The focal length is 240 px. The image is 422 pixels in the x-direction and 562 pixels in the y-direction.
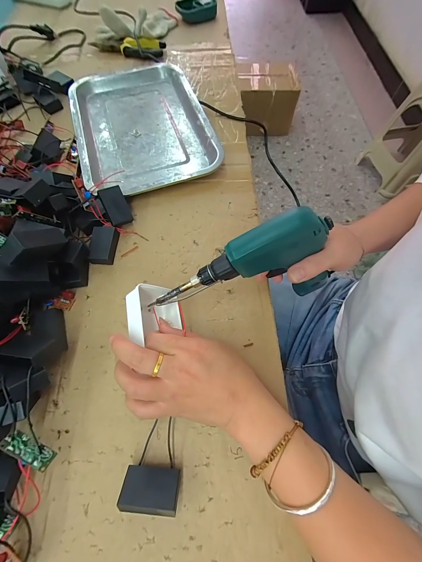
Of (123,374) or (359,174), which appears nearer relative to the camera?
(123,374)

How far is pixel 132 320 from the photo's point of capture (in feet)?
0.76

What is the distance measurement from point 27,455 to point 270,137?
1941 millimetres

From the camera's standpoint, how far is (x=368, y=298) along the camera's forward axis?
230 millimetres

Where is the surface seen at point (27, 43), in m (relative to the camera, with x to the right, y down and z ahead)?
(-0.398, -0.514, 0.508)

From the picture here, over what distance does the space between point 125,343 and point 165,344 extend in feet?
0.11

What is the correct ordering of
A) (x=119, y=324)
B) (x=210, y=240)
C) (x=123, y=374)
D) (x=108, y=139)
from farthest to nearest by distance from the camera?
(x=108, y=139)
(x=210, y=240)
(x=119, y=324)
(x=123, y=374)

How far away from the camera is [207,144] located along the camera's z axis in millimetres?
380

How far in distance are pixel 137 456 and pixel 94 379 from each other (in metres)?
0.09

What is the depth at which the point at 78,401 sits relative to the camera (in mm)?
246

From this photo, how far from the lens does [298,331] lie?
42.9cm

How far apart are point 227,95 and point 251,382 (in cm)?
49.8

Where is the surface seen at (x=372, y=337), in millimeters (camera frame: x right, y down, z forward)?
(143, 51, 210)

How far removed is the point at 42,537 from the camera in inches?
8.06

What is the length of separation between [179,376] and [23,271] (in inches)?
7.30

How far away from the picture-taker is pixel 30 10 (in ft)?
2.04

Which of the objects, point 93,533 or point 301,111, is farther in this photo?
point 301,111

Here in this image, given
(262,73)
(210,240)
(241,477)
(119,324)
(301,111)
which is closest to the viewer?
(241,477)

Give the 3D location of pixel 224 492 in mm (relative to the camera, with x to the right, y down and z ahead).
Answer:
(12, 194, 215)

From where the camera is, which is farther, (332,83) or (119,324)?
(332,83)

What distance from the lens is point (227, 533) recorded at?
0.20 m

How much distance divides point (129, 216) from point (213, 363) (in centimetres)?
23.0

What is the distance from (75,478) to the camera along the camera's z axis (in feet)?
0.72
